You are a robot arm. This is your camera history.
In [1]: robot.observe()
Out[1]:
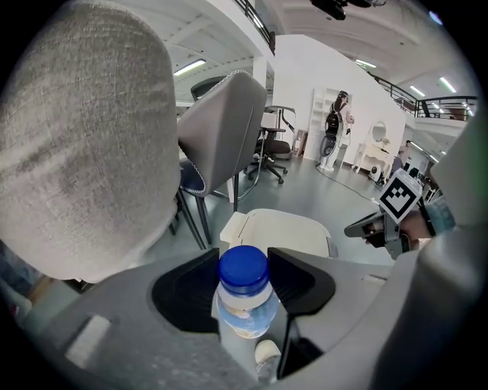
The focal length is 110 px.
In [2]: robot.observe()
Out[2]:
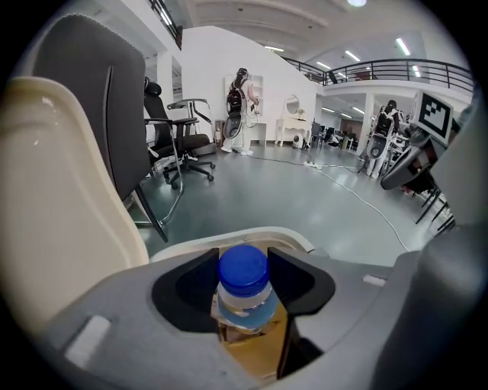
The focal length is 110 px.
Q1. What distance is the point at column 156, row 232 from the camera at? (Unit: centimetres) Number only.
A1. 64

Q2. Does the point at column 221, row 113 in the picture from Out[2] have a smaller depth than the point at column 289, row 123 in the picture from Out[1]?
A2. No.

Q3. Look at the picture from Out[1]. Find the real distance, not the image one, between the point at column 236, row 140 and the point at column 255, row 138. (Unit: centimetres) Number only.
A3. 20

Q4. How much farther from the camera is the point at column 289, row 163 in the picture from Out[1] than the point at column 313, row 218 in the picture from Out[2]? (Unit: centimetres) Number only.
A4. 145

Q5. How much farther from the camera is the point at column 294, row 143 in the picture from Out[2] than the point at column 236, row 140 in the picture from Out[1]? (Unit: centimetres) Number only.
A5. 268

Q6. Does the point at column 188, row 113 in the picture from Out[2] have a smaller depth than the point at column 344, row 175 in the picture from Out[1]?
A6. Yes.

